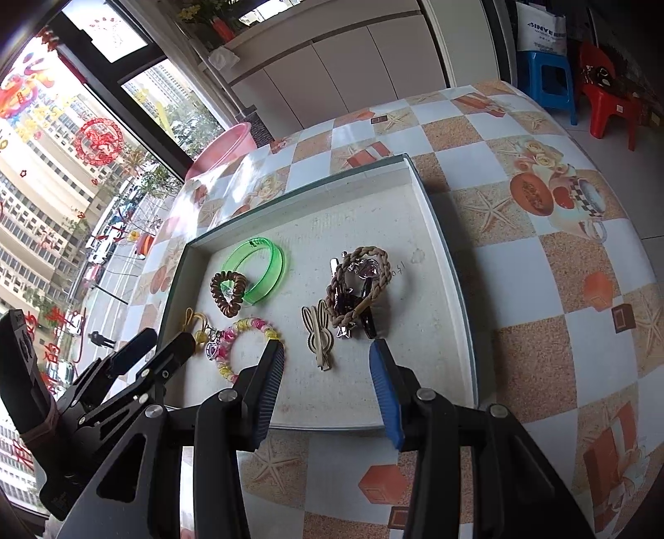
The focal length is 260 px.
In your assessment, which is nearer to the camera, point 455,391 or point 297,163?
point 455,391

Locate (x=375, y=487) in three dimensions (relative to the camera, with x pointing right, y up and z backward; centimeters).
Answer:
(3.3, -13.4, -12.5)

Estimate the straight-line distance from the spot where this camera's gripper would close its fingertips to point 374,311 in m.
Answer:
0.066

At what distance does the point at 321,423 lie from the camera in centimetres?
16.1

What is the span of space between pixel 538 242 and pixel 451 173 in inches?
4.35

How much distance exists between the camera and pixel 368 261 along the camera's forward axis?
19.8 cm

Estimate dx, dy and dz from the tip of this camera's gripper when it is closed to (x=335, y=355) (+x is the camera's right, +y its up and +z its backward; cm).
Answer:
(0.6, -1.6, -5.1)

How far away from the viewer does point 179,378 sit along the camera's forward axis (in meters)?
0.242

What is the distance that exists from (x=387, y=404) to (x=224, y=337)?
7.38 inches

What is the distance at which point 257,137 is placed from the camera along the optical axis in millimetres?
1173

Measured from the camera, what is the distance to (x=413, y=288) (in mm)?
179

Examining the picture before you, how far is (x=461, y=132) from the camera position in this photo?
0.755 ft

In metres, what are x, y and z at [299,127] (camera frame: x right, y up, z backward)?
(-0.151, 0.929, -1.313)

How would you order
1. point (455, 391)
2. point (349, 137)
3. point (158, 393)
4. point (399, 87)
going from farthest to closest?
point (399, 87) > point (349, 137) > point (455, 391) > point (158, 393)

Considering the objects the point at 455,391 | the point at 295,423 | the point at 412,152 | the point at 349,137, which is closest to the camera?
the point at 455,391

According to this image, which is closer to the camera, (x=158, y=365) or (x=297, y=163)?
(x=158, y=365)

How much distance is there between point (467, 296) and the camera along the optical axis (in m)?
0.160

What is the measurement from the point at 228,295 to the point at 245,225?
9.0 cm

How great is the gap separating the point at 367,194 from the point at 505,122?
21.0 centimetres

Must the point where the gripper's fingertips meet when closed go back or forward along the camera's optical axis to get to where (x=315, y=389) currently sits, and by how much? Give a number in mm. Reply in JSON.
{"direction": "forward", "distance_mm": 45}

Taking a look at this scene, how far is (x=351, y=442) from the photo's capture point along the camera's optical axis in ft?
0.485

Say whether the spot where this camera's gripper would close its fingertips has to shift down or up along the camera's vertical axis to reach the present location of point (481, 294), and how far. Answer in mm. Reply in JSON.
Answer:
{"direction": "up", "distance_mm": 29}

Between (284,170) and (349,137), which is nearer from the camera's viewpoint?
(349,137)

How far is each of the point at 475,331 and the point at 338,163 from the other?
0.821 ft

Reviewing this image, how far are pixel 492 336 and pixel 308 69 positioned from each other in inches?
55.86

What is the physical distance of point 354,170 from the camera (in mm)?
223

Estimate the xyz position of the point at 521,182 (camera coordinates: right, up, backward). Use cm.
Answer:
(18.2, 9.3, -17.0)
